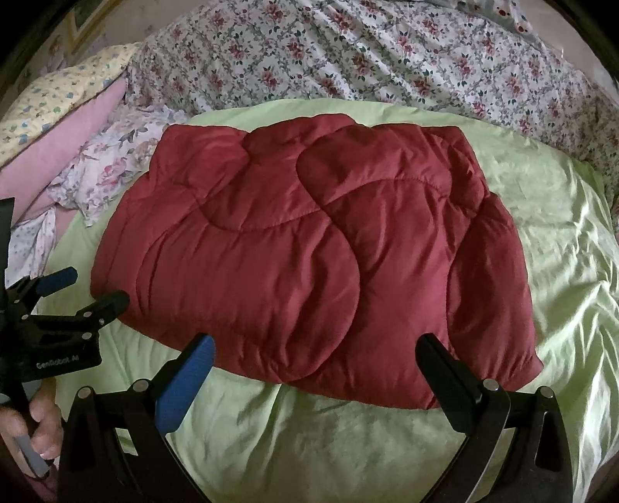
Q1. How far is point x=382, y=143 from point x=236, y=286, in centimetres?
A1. approx. 18.4 cm

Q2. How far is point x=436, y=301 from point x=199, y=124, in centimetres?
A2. approx. 65.6 cm

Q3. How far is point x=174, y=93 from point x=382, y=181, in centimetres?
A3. approx. 70.9 cm

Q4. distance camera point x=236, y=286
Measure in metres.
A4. approx. 0.160 m

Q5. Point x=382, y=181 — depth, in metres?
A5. approx. 0.186 m

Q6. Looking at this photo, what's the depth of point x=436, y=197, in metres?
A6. approx. 0.182 m

